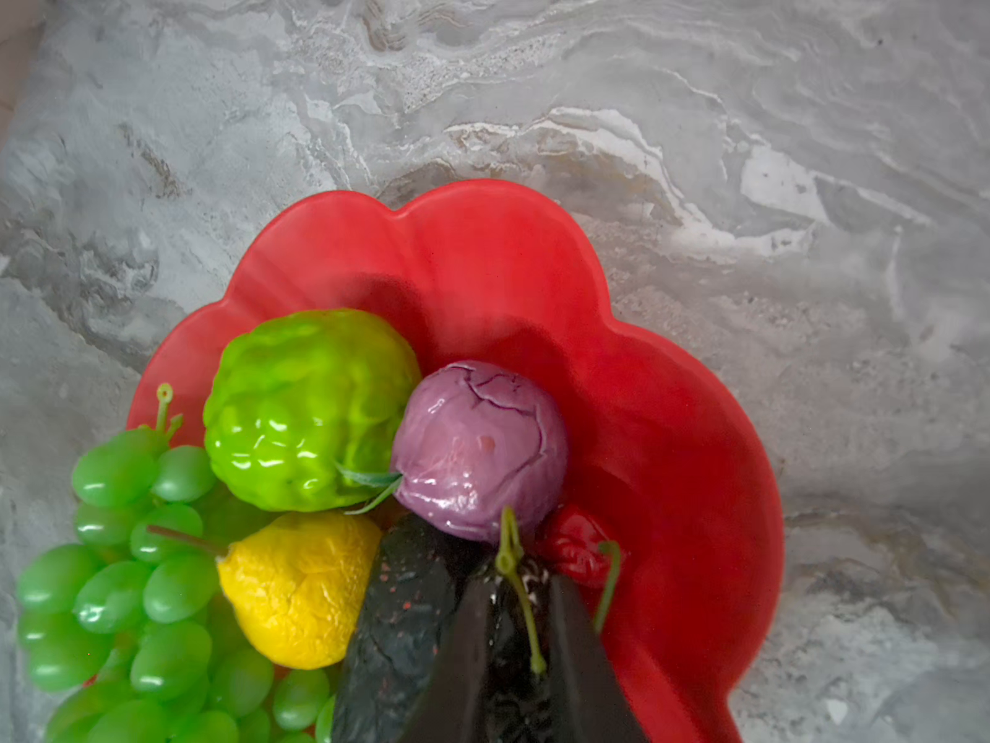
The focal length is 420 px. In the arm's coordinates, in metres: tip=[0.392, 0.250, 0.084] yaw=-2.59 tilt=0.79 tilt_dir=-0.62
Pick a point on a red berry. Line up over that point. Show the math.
Red berry: at (576, 543)
Going straight down, the gripper lands at: (510, 601)
Error right in the image ~ 0.008 m
Error up in the image ~ 0.008 m
Image right, in the arm's axes = (cos(yaw), sin(yaw)) = (cos(-2.59), sin(-2.59)) = (-0.852, -0.524)
Image up, in the arm's axes = (-sin(yaw), cos(yaw)) = (0.524, -0.852)
Move = error right * image right + error up * image up = 0.008 * (-0.852, -0.524) + 0.008 * (0.524, -0.852) = (-0.003, -0.011) m
New position = tip + move = (0.392, 0.250) + (-0.003, -0.011) = (0.389, 0.239) m
Length of the move = sqrt((-0.003)**2 + (-0.011)**2) = 0.011 m
Already lined up (within 0.02 m)? 0.011 < 0.02, so yes
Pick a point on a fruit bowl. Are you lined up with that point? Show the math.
Fruit bowl: at (657, 412)
Going straight down, the gripper lands at: (510, 601)
Error right in the image ~ 0.034 m
Error up in the image ~ 0.042 m
Image right, in the arm's axes = (cos(yaw), sin(yaw)) = (cos(-2.59), sin(-2.59)) = (-0.852, -0.524)
Image up, in the arm's axes = (-sin(yaw), cos(yaw)) = (0.524, -0.852)
Move = error right * image right + error up * image up = 0.034 * (-0.852, -0.524) + 0.042 * (0.524, -0.852) = (-0.007, -0.054) m
New position = tip + move = (0.392, 0.250) + (-0.007, -0.054) = (0.385, 0.196) m
Length of the move = sqrt((-0.007)**2 + (-0.054)**2) = 0.054 m
Lined up (within 0.02 m)? 0.054 >= 0.02, so no
